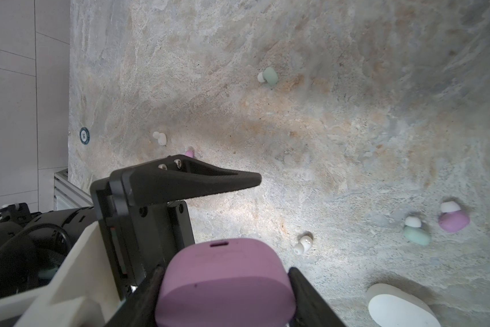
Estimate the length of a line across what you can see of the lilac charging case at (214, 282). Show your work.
Real size ~ 5.3 cm
Opposite edges: (162, 282), (290, 282)
Size in pixels = 290 - 162 = 128 px
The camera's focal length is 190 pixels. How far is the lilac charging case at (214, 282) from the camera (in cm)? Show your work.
Distance from the camera = focal length * real size / size in pixels = 190 * 5.3 / 128 = 7.9 cm
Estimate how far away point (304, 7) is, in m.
0.232
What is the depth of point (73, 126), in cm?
51.5
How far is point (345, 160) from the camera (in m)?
0.230
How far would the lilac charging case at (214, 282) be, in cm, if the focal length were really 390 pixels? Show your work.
Distance from the camera = focal length * real size / size in pixels = 390 * 5.3 / 128 = 16.1 cm
